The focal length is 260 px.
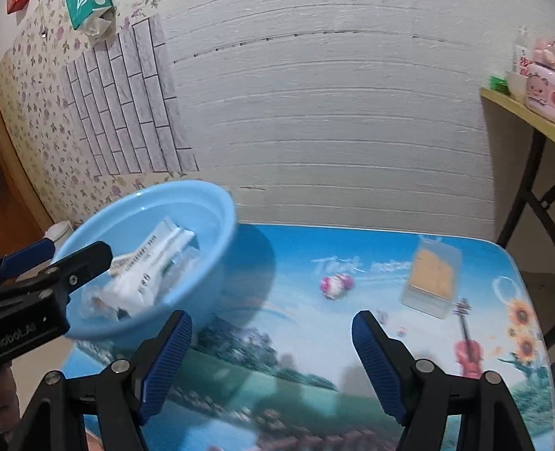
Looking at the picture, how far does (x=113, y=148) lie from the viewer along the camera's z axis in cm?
92.5

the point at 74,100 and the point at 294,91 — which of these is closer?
the point at 294,91

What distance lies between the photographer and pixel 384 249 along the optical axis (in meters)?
0.327

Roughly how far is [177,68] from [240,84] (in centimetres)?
22.2

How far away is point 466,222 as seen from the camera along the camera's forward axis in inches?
28.36

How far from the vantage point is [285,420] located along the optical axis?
173 millimetres

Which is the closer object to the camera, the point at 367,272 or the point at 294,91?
the point at 367,272

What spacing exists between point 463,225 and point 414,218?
194 mm

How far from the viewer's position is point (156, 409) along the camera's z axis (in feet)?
0.202

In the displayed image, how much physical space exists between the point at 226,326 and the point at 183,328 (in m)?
0.174

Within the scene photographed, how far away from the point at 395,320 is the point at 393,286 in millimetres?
48

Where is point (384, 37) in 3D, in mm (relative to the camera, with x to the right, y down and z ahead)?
(268, -473, 481)

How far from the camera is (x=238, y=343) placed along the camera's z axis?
0.794ft

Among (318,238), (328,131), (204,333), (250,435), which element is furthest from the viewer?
(328,131)

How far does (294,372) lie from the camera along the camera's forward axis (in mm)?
211

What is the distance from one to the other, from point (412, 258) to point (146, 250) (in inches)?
13.12

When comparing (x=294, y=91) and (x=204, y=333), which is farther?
(x=294, y=91)

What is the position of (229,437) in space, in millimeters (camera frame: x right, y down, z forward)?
(-40, 178, 162)

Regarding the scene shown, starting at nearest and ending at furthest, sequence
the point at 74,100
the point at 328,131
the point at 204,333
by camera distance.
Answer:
the point at 204,333 < the point at 328,131 < the point at 74,100

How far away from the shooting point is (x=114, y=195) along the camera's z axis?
3.643 feet

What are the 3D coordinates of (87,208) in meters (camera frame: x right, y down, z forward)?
(-1.139, -0.122, 1.258)

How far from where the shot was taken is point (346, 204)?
0.829 metres

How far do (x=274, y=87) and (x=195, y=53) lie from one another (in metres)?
0.270
